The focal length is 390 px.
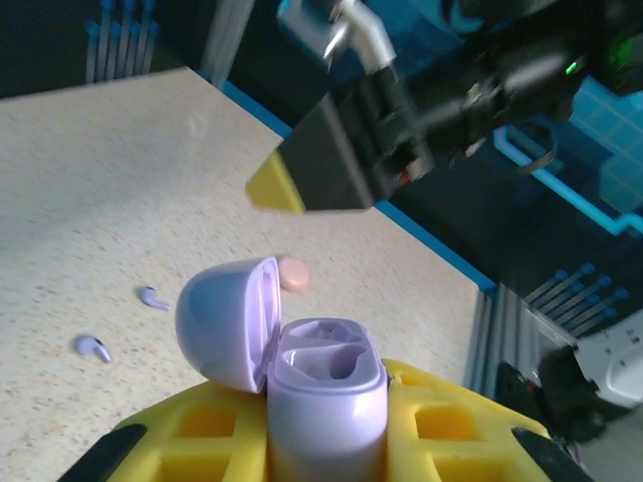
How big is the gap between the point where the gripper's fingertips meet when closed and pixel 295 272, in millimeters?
412

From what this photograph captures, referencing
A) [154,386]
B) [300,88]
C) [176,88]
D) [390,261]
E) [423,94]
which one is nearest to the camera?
[423,94]

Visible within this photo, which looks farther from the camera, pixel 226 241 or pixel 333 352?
pixel 226 241

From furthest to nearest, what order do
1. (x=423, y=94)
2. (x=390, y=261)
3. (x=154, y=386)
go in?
(x=390, y=261) > (x=154, y=386) > (x=423, y=94)

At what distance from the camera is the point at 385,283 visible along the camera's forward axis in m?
0.603

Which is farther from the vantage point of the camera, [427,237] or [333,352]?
[427,237]

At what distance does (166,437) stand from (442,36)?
703 mm

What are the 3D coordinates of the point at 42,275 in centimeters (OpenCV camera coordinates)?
(-26.7, 3.4, 37.1)

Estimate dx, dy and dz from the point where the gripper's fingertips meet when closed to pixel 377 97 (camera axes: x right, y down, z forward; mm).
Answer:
(27, -107, 106)

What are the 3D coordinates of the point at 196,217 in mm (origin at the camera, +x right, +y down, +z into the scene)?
(-164, -30, 513)

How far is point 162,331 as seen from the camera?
389 millimetres

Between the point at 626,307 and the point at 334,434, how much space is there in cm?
84.2

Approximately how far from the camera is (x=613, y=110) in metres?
0.577

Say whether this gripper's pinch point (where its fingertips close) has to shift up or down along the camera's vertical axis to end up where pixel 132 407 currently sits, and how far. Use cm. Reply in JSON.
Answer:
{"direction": "down", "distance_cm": 10.9}

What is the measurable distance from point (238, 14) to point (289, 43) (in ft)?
0.362

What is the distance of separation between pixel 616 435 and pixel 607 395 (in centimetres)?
29.7

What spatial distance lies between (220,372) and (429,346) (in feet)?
1.736

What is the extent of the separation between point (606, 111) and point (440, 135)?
1.716 feet

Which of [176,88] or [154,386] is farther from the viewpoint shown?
[176,88]

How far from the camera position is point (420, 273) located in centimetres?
66.7

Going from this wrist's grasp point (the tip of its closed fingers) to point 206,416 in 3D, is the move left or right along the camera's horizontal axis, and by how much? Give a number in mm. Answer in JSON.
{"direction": "left", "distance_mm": 22}

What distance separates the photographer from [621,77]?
201 millimetres

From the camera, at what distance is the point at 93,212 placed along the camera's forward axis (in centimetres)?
44.5

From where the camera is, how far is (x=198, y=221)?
0.510 m

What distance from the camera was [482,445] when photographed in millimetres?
63

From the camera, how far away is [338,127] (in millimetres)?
191

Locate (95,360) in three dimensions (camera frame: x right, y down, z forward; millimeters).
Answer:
(-200, 107, 343)
